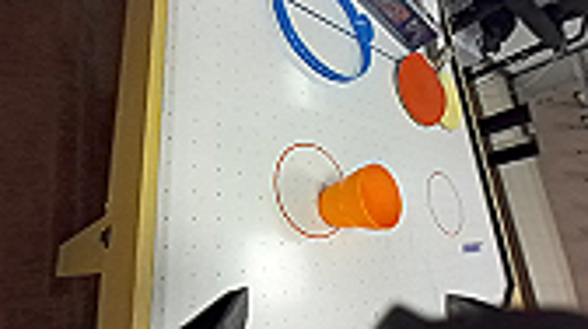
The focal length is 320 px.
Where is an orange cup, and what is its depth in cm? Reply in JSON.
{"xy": [358, 201], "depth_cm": 34.6}
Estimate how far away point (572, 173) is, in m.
1.649
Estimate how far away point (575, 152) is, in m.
1.654
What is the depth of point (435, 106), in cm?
68.4
